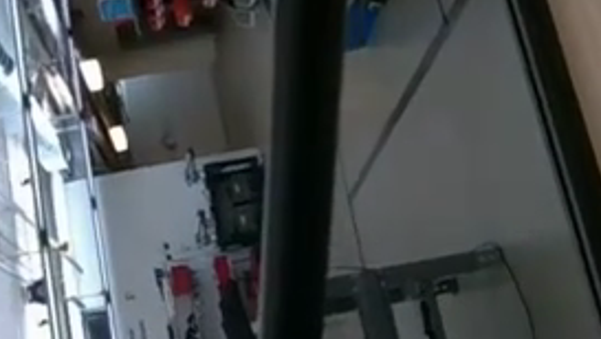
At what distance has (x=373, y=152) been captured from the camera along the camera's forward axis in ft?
14.329

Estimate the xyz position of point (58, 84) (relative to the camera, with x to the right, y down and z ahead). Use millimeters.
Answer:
(-1690, -595, 4890)

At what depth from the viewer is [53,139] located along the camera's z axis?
4.877 metres

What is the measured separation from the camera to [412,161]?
3.708m

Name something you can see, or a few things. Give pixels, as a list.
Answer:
- black stem (276, 335)

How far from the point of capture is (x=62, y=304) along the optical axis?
188.69 inches

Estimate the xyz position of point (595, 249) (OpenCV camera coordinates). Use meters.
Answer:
(0.186, 0.053, 0.486)

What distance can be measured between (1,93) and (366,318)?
10.973ft

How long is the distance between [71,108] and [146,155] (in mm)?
614

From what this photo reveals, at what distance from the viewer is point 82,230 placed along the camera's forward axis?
16.773 ft

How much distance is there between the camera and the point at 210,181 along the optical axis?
5490 mm

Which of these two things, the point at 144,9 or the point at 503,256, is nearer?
the point at 503,256

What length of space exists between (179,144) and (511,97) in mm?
2983

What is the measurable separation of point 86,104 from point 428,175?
8.474 ft

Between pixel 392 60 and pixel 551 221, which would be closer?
pixel 551 221

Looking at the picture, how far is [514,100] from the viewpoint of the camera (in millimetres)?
2581

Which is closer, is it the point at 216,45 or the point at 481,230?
the point at 481,230

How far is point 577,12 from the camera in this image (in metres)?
0.504
